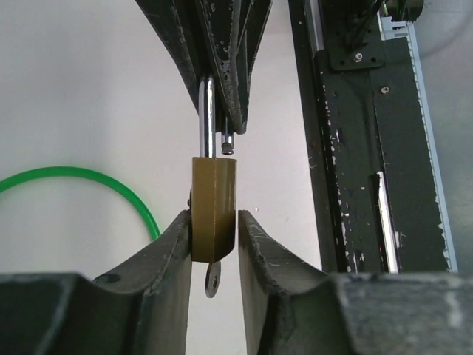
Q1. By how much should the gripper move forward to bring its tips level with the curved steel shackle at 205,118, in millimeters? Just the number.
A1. 17

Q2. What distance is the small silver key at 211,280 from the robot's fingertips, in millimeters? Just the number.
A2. 29

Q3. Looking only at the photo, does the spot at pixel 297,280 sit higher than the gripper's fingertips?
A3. no

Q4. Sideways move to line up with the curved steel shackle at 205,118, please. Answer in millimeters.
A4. 4 to the left

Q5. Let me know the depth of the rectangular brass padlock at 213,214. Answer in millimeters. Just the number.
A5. 120

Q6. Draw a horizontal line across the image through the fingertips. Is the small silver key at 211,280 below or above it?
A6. below

